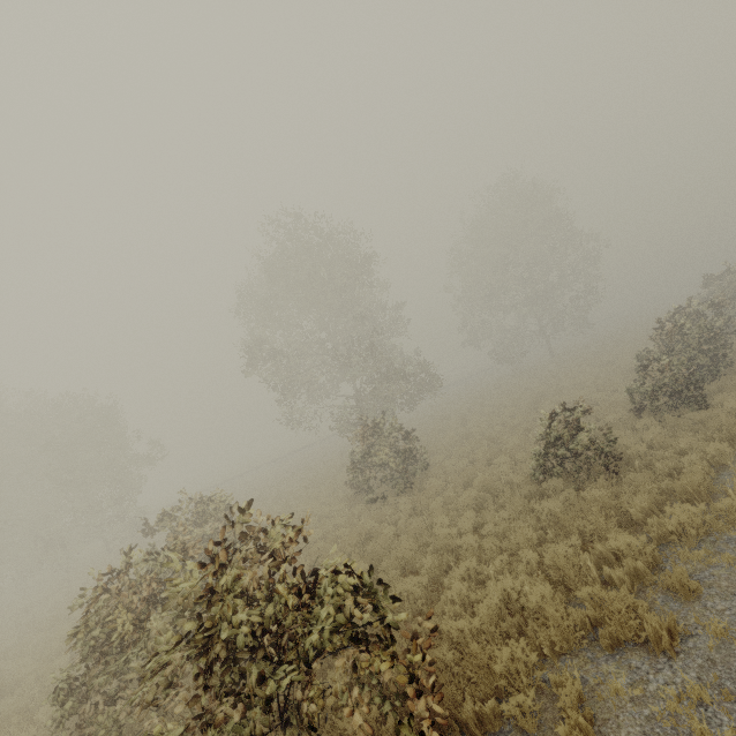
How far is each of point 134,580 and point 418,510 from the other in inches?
320

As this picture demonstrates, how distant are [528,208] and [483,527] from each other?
108 ft

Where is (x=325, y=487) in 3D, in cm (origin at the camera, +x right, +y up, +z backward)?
(-225, -641, -1981)

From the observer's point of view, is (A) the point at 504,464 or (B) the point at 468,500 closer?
(B) the point at 468,500

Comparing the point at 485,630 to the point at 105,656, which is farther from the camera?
the point at 105,656

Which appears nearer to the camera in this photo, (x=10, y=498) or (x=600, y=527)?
(x=600, y=527)

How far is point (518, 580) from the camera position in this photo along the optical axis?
6.84m

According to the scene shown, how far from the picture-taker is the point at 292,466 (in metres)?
34.8

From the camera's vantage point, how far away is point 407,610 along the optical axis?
7776mm

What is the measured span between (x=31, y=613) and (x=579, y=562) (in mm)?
25950

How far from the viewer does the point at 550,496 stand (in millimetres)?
10145

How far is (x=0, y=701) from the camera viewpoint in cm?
1045

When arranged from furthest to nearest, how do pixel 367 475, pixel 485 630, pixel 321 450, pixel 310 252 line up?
1. pixel 321 450
2. pixel 310 252
3. pixel 367 475
4. pixel 485 630

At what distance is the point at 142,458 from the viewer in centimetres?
2927

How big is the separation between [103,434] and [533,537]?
1160 inches

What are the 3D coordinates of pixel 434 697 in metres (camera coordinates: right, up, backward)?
(0.83, -4.11, -4.60)

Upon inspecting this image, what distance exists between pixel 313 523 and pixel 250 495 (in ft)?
45.9

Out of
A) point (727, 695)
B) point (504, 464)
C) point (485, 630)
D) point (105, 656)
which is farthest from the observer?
point (504, 464)

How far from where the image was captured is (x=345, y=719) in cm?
512

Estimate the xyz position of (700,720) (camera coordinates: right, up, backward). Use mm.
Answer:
(3569, -3779, -3954)
